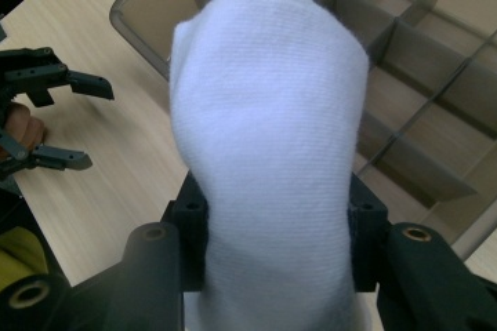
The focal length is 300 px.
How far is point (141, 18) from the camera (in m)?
0.270
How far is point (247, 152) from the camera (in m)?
0.072
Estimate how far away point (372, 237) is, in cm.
7.6
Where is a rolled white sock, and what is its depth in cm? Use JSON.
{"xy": [268, 138], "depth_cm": 7.1}
